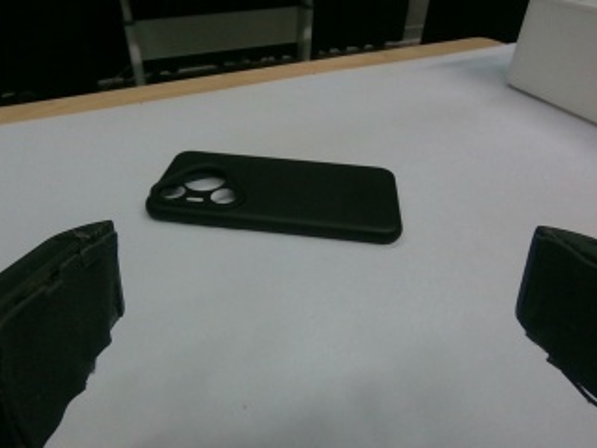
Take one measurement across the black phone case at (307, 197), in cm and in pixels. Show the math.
Actual span ≈ 15.9 cm
Opposite edges: (159, 182), (399, 207)
Apparent span = √((399 - 159)² + (207 - 182)²) = 241 px
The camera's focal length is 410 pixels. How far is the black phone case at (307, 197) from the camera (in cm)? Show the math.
Depth = focal length · actual span / apparent span = 410 · 15.9 / 241 = 27.0 cm
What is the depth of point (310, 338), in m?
0.20
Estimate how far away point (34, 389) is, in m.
0.06
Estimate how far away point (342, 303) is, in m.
0.21
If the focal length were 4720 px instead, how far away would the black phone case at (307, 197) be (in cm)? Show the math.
Depth = focal length · actual span / apparent span = 4720 · 15.9 / 241 = 311.4 cm
